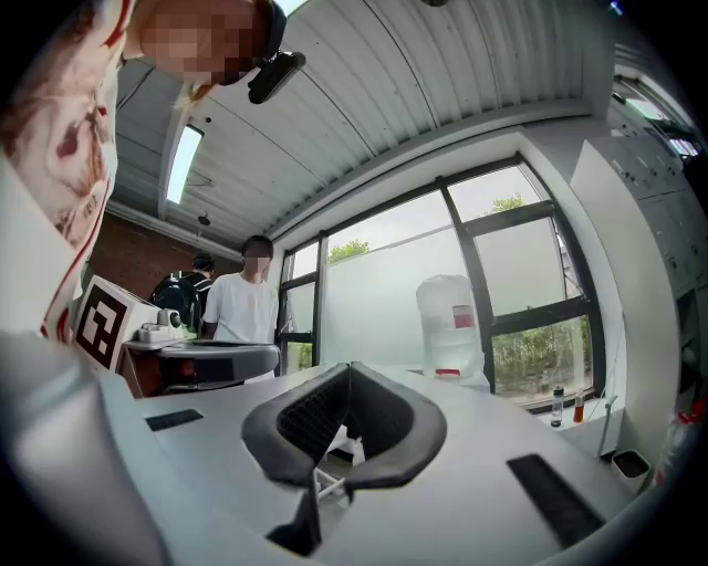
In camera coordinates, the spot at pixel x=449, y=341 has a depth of 649 millimetres.
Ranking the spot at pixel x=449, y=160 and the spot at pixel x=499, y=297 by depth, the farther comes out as the spot at pixel x=449, y=160.
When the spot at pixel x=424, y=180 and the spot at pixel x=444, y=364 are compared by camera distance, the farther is the spot at pixel x=424, y=180.
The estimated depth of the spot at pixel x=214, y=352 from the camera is 105 millimetres.
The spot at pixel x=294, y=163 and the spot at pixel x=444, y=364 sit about 2331 millimetres from each other.
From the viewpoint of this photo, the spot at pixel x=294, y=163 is 1691 millimetres away.
